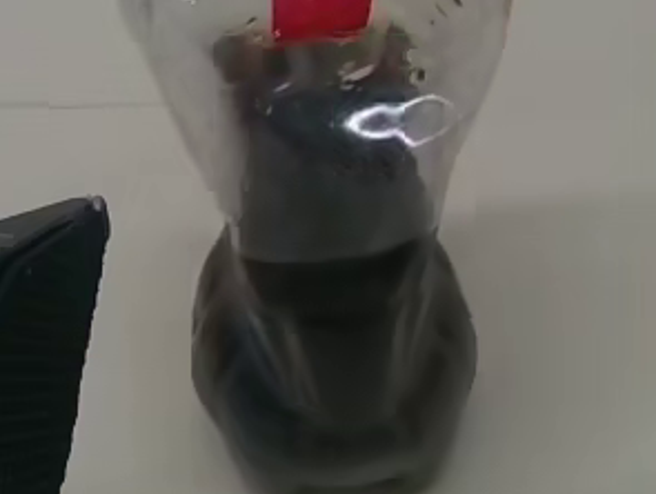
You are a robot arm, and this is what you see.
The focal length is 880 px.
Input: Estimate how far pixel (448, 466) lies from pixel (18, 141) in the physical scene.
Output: 16.6 cm.
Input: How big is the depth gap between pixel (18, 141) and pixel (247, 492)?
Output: 9.3 cm.
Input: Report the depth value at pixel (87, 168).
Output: 25.4 cm.
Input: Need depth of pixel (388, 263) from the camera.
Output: 14.1 cm.
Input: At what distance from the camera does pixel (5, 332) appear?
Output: 7.3 cm.
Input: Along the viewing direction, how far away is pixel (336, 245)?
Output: 13.6 cm.
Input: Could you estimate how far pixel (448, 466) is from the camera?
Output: 17.8 cm.
